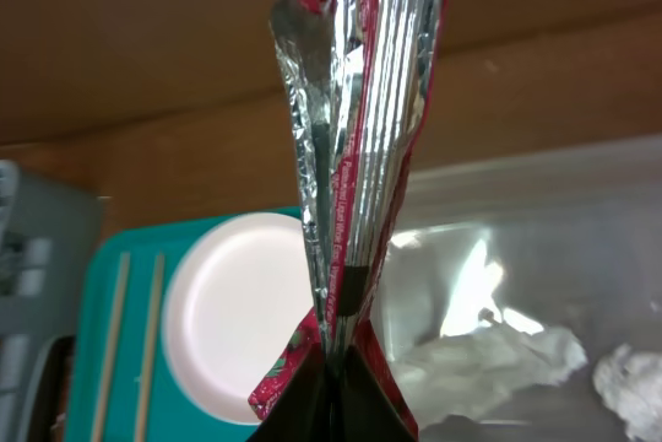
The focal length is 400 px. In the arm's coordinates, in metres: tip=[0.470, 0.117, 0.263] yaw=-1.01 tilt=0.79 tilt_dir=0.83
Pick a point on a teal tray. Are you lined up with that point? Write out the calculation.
Teal tray: at (179, 422)
Spot straight below the gripper: (413, 356)
Gap right in the image ≈ -0.226 m
Gap up in the image ≈ -0.062 m
Image right, in the arm's axes = (cos(yaw), sin(yaw)) = (cos(-1.01), sin(-1.01)) = (0.532, -0.847)
Image up, in the arm's axes = (-sin(yaw), cos(yaw)) = (0.847, 0.532)
Move = gap right × image right + gap up × image up = -0.226 × (0.532, -0.847) + (-0.062) × (0.847, 0.532) = (-0.173, 0.158) m
Goal = tip + move = (0.470, 0.117) + (-0.173, 0.158) = (0.297, 0.275) m
Distance to move = √((-0.173)² + 0.158²) = 0.234 m
Lined up (within 0.02 m)? 0.234 ≥ 0.02, so no
